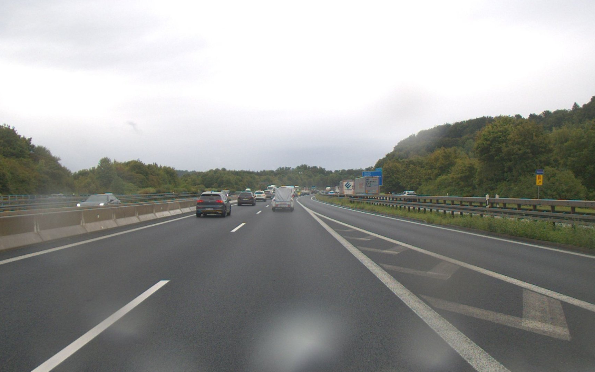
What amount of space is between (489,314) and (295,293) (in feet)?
9.38

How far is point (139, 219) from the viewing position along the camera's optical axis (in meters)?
26.1

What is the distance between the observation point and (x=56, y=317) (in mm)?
6714

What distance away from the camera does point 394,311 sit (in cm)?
727

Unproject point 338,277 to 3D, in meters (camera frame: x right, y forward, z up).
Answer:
(0.73, 10.02, -1.58)

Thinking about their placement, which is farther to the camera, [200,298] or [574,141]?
[574,141]

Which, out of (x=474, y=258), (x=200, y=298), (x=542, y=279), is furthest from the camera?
(x=474, y=258)

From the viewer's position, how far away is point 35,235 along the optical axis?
15405mm

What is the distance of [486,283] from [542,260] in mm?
4144

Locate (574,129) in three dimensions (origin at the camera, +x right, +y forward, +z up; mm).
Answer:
(33911, 68449, 6627)

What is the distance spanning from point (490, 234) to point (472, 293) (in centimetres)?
1271

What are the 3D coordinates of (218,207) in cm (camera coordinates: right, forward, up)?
(-449, 3187, -119)

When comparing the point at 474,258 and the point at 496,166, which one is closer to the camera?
the point at 474,258

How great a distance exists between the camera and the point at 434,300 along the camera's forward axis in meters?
8.04

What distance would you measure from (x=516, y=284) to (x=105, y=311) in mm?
6636

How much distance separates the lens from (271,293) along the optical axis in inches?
334

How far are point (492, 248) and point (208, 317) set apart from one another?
1089 cm

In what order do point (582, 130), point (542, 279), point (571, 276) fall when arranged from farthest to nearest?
point (582, 130), point (571, 276), point (542, 279)

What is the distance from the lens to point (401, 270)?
36.3 ft

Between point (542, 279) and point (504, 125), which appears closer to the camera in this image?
point (542, 279)

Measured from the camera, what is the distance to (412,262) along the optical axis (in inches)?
482

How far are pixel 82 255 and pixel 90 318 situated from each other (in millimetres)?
6738

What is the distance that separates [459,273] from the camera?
1084 centimetres
